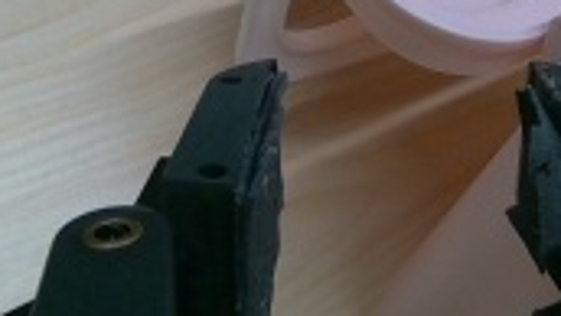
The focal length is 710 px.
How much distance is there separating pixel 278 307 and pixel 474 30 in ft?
0.400

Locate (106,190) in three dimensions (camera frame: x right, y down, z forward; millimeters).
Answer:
(-58, 10, 245)

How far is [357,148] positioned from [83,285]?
0.698 feet

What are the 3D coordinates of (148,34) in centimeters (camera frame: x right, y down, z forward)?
(-5.1, -4.9, 28.1)

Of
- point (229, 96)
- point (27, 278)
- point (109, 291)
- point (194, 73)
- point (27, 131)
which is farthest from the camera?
point (194, 73)

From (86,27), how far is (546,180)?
225 mm

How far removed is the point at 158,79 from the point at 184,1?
42 millimetres

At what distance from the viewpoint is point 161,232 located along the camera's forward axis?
74 millimetres

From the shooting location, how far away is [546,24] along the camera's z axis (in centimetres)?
15.2

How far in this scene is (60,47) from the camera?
0.270 metres

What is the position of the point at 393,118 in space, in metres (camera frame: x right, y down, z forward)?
(0.046, -0.016, 0.285)

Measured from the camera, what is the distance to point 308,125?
0.275m

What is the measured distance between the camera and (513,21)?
0.158 m

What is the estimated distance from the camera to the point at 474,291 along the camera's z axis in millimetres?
179

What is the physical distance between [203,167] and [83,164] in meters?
0.177

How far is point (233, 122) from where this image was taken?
0.089 m

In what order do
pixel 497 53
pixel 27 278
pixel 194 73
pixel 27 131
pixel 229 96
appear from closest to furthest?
pixel 229 96 → pixel 497 53 → pixel 27 278 → pixel 27 131 → pixel 194 73

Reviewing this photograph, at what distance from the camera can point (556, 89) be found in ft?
0.306

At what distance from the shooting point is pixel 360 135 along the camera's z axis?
27.8cm

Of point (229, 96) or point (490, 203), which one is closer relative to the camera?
point (229, 96)

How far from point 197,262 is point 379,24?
3.79 inches

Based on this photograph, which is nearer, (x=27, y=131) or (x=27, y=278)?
(x=27, y=278)

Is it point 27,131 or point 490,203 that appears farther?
point 27,131
